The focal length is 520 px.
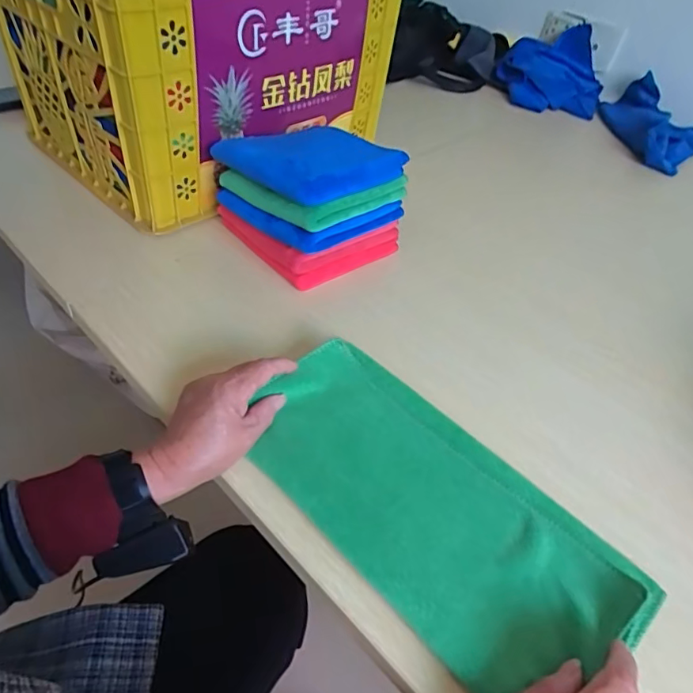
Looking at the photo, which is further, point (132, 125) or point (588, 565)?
point (132, 125)

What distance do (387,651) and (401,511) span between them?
0.095 metres

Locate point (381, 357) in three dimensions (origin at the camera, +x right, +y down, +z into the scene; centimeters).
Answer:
(3.6, 1.2, 55.1)

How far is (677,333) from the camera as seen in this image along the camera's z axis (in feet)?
2.129

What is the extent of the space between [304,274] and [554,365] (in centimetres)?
29.6

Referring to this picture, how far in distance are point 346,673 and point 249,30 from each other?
1103mm

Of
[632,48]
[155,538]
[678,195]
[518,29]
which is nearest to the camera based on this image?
[155,538]

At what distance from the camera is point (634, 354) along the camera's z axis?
2.011ft

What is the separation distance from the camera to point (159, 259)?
662mm

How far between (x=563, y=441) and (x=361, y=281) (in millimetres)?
284

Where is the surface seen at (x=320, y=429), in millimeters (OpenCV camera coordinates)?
(-24, 73, 464)

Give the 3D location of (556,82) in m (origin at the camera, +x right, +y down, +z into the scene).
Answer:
(0.489, -0.619, 1.224)

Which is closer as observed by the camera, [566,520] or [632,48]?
[566,520]

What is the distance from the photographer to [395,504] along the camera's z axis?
0.417 meters

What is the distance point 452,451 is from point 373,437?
0.072 meters

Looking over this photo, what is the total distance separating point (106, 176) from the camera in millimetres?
697

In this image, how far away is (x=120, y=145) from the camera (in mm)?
623

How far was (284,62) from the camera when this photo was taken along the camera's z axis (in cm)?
67.1

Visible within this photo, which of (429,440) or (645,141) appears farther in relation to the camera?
(645,141)

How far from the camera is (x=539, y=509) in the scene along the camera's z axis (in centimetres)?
43.6

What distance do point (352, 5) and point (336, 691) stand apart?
1180mm

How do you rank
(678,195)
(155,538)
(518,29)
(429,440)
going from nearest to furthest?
1. (155,538)
2. (429,440)
3. (678,195)
4. (518,29)

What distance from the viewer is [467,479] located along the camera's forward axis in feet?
1.467
